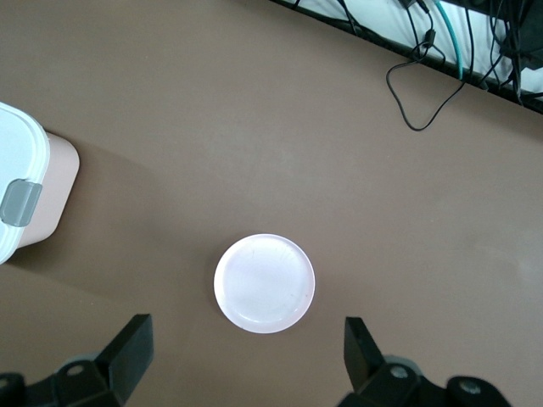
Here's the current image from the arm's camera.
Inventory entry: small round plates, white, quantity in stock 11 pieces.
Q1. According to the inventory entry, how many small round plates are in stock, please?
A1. 11 pieces

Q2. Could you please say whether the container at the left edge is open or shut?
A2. Shut

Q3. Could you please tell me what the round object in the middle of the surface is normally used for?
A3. Serving or holding food

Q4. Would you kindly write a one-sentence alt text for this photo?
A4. A small white plate and a lidded container sit on a plain brownish surface, with dark gripper parts below and cables at the top right.

Q5. Does the pink plate at (263, 281) lie beyond 400mm of the camera?
A5. Yes

